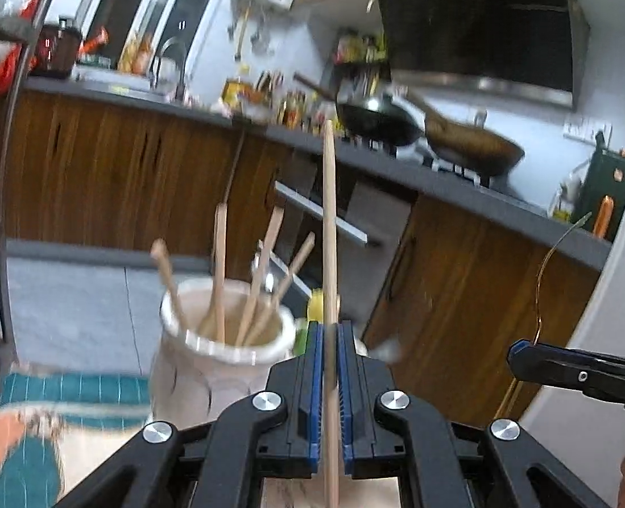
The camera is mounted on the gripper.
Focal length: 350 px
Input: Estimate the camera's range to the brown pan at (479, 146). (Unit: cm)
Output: 81.1 centimeters
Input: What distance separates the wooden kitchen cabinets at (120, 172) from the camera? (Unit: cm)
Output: 131.5 centimeters
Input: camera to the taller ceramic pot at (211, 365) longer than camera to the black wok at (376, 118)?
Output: No
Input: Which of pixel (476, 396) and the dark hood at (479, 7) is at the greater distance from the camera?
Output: The dark hood at (479, 7)
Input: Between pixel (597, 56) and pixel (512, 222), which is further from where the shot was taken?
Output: Pixel (597, 56)
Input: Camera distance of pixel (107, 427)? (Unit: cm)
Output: 23.6 centimeters
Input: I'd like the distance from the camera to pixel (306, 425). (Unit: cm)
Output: 7.5 centimeters
